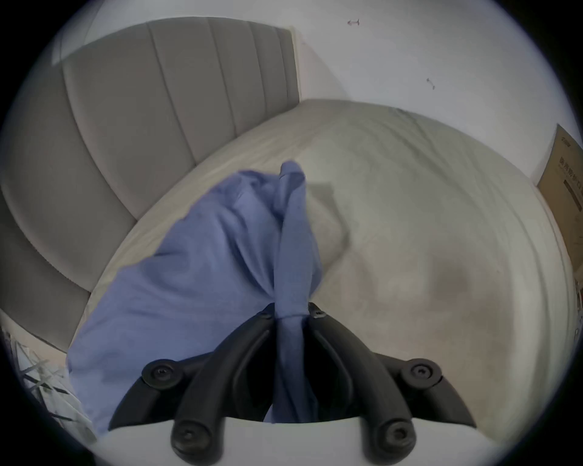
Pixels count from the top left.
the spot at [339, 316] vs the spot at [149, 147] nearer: the spot at [339, 316]
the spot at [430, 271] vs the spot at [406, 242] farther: the spot at [406, 242]
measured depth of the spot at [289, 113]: 0.54 m
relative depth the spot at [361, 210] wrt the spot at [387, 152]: -0.09 m
